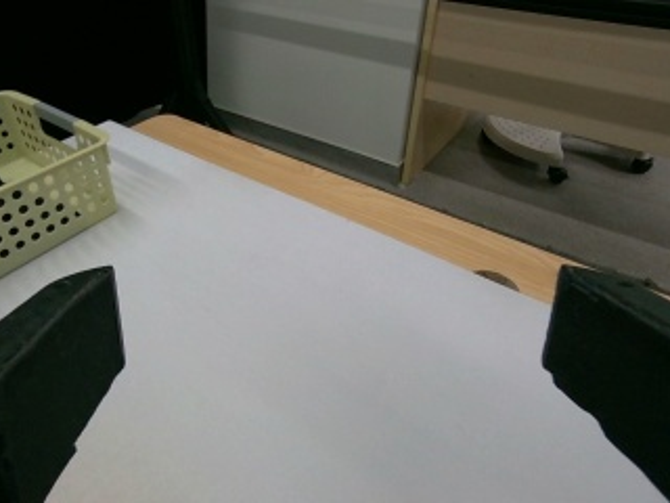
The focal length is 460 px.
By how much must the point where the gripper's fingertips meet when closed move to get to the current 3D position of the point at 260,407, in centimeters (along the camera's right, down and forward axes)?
(-4.8, 9.8, 19.0)

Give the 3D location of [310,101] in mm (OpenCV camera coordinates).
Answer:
(-90, -542, 1641)

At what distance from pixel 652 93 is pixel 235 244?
1190 mm

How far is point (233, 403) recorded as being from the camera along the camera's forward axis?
0.996 ft

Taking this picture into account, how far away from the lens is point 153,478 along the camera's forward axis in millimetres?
262

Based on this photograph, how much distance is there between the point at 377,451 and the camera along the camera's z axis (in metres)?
0.28

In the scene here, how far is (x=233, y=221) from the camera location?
1.503 feet

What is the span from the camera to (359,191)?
0.55m

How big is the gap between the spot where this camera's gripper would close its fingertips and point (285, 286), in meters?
0.28

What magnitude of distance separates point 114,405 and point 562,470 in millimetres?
286

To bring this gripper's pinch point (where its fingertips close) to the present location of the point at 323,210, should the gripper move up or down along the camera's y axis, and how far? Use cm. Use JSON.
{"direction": "up", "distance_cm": 4.9}

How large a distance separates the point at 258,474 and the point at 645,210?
5.606 ft

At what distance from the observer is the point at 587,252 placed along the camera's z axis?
140.4 centimetres

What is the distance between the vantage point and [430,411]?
0.31 meters

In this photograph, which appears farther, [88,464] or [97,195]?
[97,195]

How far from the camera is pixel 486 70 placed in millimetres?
1321

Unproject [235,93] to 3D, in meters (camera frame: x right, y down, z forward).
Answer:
(-0.398, -0.632, 1.785)

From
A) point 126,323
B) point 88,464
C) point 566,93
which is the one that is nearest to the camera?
point 88,464

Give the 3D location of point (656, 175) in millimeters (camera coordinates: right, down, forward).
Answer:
(1165, -280, 1765)

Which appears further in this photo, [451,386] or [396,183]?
[396,183]

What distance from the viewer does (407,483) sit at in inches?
10.71

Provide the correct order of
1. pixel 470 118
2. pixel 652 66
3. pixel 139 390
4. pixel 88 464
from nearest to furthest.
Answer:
1. pixel 88 464
2. pixel 139 390
3. pixel 652 66
4. pixel 470 118

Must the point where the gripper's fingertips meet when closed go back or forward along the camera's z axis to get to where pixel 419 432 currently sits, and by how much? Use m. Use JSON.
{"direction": "forward", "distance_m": 0.184}

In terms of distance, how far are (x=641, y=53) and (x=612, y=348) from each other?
133.8 centimetres

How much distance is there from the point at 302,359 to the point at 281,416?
4.7 centimetres

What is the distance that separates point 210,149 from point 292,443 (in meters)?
0.44

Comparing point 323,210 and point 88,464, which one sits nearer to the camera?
point 88,464
